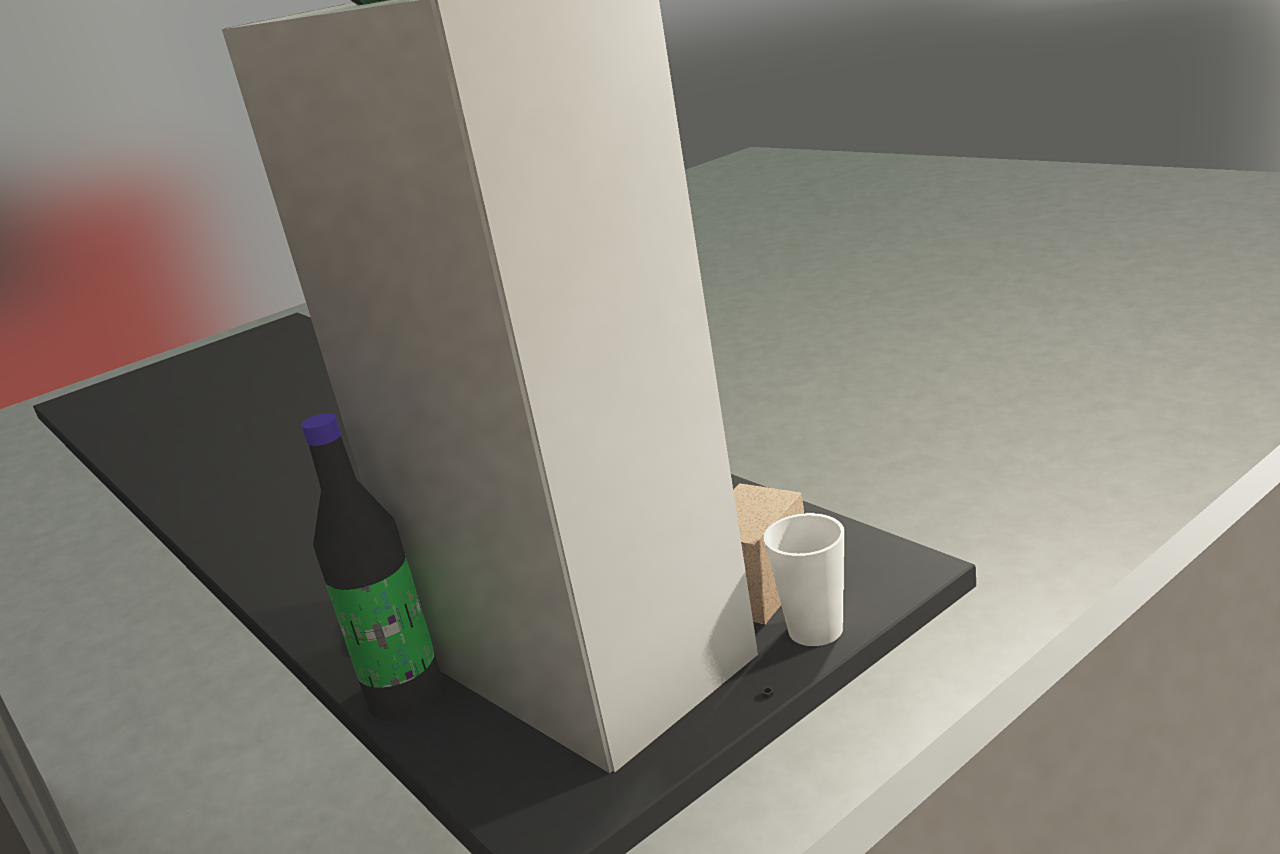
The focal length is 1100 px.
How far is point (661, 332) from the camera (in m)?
0.873
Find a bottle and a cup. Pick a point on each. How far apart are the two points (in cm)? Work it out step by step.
Bottle: at (370, 585), depth ≈ 98.8 cm
Cup: at (809, 575), depth ≈ 100.1 cm
Offset across the image ≈ 39.7 cm
Depth offset = 100.1 - 98.8 = 1.3 cm
Distance = √(offset across the image² + depth offset²) = √(39.7² + 1.3²) = 39.7 cm
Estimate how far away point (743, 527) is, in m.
1.082
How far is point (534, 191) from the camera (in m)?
0.759
